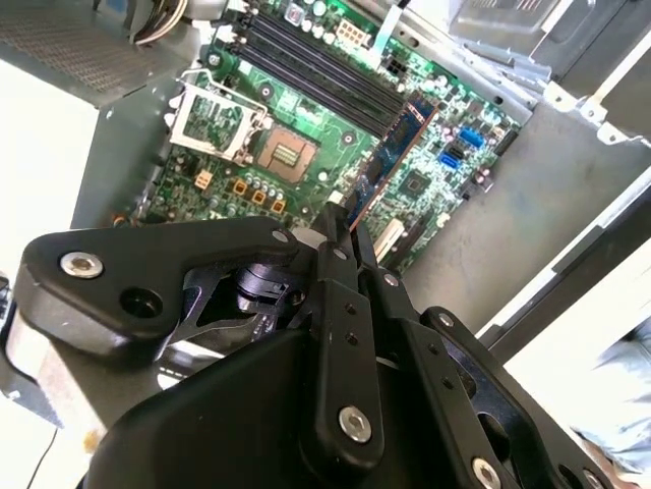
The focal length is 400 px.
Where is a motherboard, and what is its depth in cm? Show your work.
Pixel: (290, 107)
Edge pixels: (175, 99), (496, 160)
Size in the image = √((496 − 175)² + (160 − 99)²) = 327 px
Real size ≈ 26.1 cm
Distance from the camera = focal length × real size / size in the image = 400 × 26.1 / 327 = 31.9 cm
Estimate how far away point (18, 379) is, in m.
0.07
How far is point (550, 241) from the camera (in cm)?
25.6
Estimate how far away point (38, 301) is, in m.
0.06
